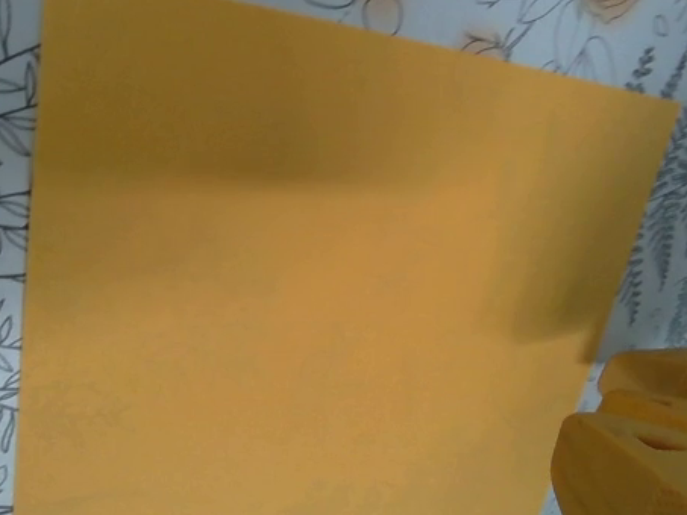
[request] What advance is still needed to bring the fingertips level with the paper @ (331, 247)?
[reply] approximately 41 millimetres
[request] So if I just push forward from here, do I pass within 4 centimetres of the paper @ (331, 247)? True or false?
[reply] true
